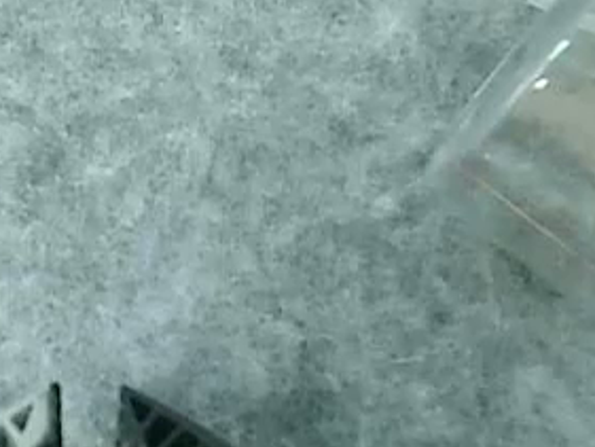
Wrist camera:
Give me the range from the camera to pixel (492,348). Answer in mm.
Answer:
149 mm
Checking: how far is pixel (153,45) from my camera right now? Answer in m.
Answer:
0.153 m
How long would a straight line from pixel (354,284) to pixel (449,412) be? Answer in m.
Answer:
0.024 m
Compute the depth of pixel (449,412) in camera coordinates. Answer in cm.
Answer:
14.5 cm
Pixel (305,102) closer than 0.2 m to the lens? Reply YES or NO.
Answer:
YES
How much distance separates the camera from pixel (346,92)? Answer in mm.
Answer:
156 mm
